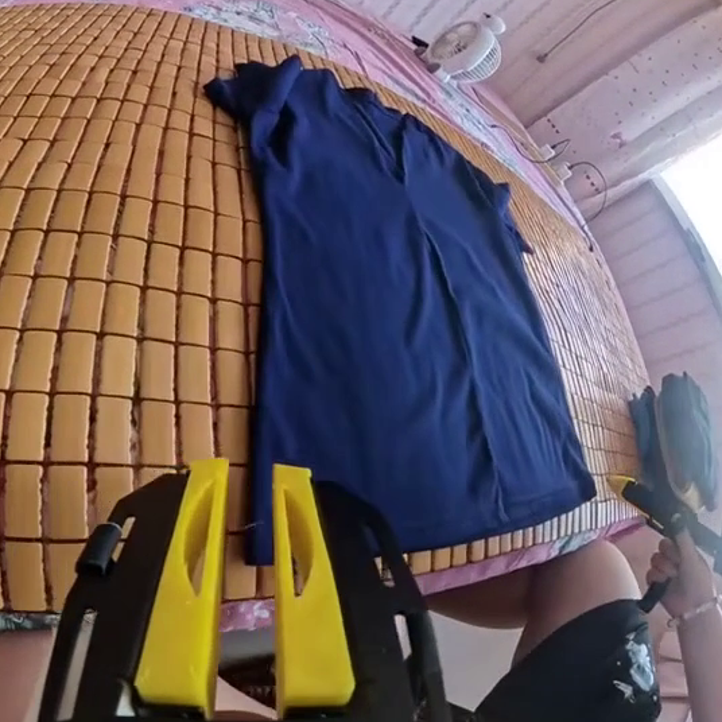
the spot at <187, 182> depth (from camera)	36.6 centimeters
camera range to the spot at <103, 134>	33.5 centimeters
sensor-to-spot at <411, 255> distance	54.1 centimeters
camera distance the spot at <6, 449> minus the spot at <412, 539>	-18.1 centimeters
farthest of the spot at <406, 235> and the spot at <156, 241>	The spot at <406, 235>
